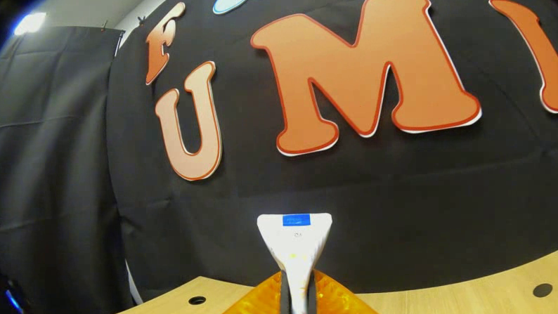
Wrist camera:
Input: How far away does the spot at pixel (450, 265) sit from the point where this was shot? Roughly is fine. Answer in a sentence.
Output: From the viewpoint of this photo, the spot at pixel (450, 265) is 0.28m away.
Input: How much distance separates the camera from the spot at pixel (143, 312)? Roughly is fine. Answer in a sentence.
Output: Looking through the camera, the spot at pixel (143, 312) is about 0.40m away.
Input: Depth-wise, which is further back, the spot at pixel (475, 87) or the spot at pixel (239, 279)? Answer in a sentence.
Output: Ranking the spot at pixel (475, 87) and the spot at pixel (239, 279) by depth, the farther comes out as the spot at pixel (239, 279).
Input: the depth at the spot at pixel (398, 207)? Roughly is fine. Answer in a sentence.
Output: The depth at the spot at pixel (398, 207) is 0.33m.
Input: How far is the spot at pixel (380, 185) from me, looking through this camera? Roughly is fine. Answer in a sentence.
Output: The camera sees the spot at pixel (380, 185) at a depth of 0.34m.
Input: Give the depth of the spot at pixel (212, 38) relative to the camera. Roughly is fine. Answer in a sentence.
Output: From the lens, the spot at pixel (212, 38) is about 0.49m away.
